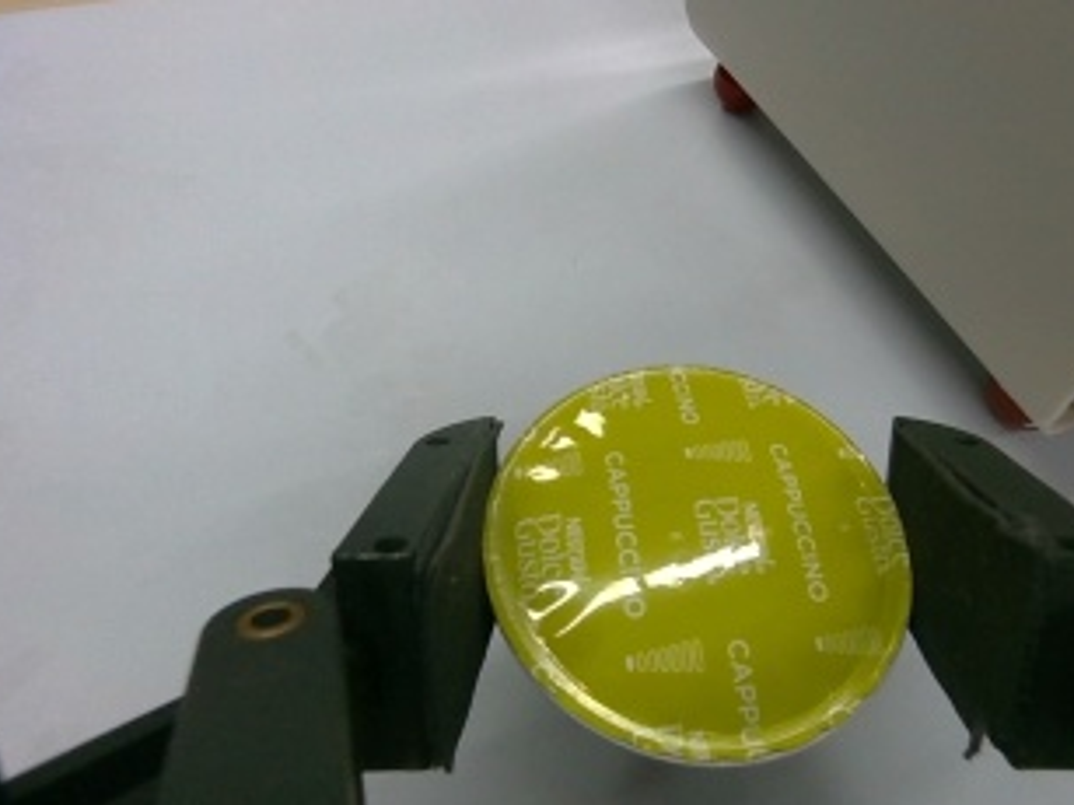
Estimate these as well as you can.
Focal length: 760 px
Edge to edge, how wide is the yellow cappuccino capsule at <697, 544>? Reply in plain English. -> Edge to edge, the yellow cappuccino capsule at <697, 544> spans 5.0 centimetres.
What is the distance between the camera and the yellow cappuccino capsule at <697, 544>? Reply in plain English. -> Relative to the camera, the yellow cappuccino capsule at <697, 544> sits at a depth of 8.8 centimetres.
